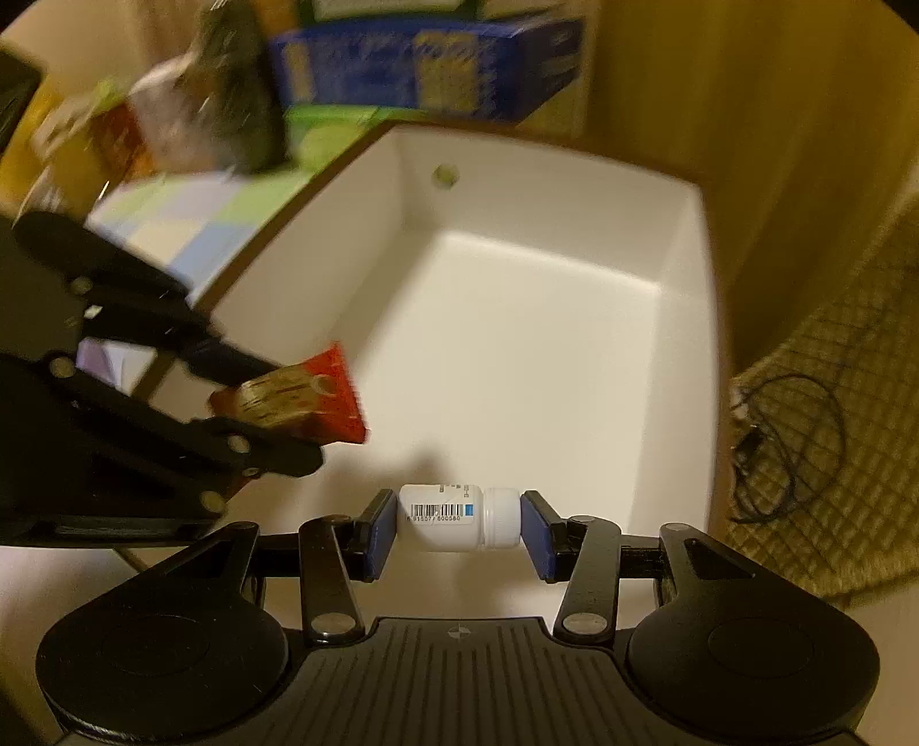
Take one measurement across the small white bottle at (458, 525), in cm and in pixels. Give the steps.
Real size ≈ 2.3 cm
Endpoints: (458, 485), (458, 551)
Size in the image = 551 − 485 = 66 px
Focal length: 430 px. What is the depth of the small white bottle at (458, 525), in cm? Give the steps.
Distance from the camera = focal length × real size / size in the image = 430 × 2.3 / 66 = 15.0 cm
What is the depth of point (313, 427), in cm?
16.4
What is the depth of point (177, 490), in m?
0.091
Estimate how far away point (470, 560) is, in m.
0.233
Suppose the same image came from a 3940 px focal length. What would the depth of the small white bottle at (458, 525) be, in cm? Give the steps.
Distance from the camera = focal length × real size / size in the image = 3940 × 2.3 / 66 = 137.3 cm
